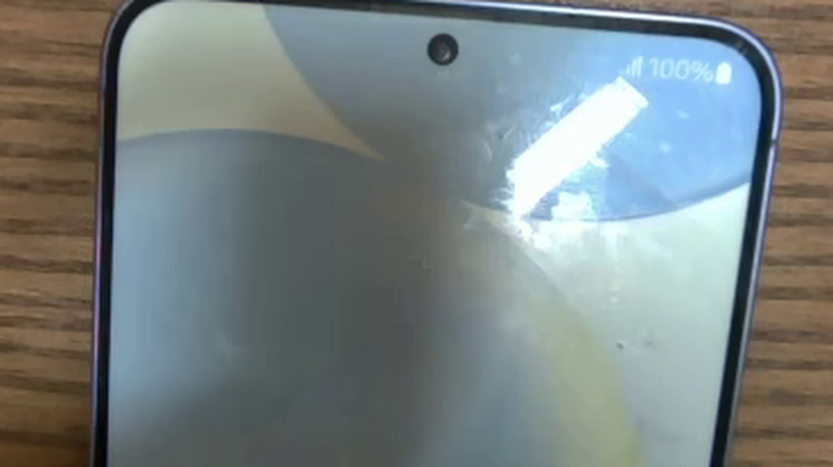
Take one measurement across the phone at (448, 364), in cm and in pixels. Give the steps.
Physical size: about 7.6 cm
Opposite edges: (94, 351), (740, 375)
Apparent size = sqrt((740 - 94)^2 + (375 - 351)^2) = 646 px
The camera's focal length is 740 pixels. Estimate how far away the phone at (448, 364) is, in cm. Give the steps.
Depth = focal length * physical size / apparent size = 740 * 7.6 / 646 = 8.7 cm
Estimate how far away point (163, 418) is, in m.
0.086
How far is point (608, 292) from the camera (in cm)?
8.4
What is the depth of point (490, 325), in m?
0.084
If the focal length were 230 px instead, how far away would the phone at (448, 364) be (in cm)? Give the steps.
Depth = focal length * physical size / apparent size = 230 * 7.6 / 646 = 2.7 cm
